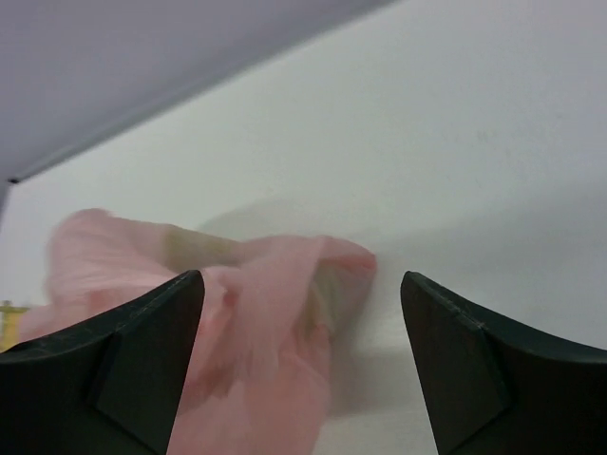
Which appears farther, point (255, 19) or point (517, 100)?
point (255, 19)

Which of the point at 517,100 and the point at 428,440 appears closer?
the point at 428,440

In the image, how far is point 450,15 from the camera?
0.383 metres

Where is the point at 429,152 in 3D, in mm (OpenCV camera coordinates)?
(117, -69, 346)

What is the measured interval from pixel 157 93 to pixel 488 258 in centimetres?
50.7

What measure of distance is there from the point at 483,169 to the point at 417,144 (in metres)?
0.064

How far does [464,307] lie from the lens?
99mm

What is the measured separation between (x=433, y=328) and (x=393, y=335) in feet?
0.684

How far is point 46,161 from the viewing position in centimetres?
64.4

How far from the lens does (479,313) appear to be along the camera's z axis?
3.73 inches

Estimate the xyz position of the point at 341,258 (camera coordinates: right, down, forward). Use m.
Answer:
(0.032, 0.026, 0.312)

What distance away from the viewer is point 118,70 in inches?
23.47

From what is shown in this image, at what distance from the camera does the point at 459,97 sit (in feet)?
1.149

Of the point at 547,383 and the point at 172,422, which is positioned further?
the point at 172,422

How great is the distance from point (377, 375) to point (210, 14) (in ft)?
1.677

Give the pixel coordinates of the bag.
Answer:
(256,313)

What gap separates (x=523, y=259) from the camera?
0.933ft

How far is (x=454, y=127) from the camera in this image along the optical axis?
13.50 inches
